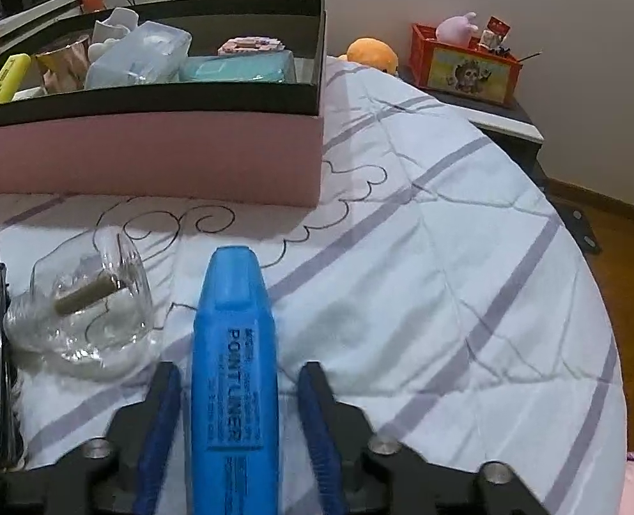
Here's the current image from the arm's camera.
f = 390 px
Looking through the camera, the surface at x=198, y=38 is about 0.32 m away.
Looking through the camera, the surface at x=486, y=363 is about 0.13 m away.
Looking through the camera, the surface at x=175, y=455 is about 0.10 m away.
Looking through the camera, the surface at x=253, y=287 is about 0.12 m away.
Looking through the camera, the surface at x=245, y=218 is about 0.17 m away.
